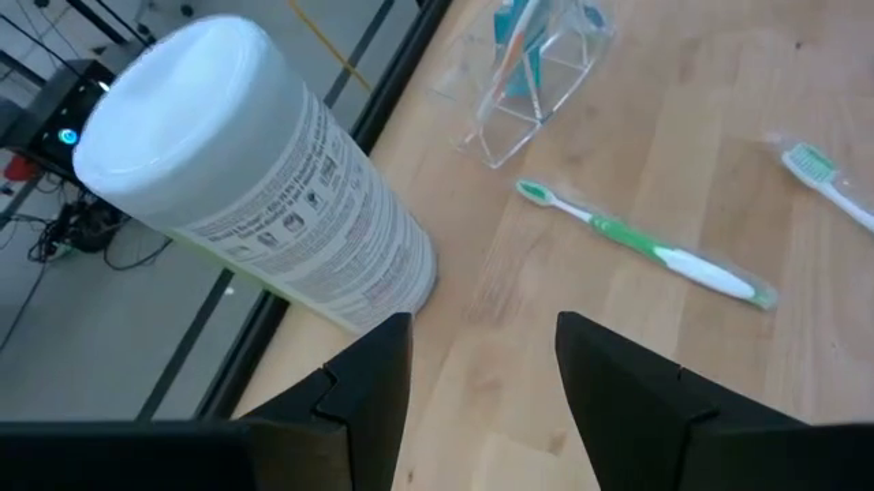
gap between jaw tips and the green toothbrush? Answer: 22.8 centimeters
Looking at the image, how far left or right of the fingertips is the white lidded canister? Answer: 9.1 centimeters to the left
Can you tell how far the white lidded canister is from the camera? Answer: 19.7 centimeters
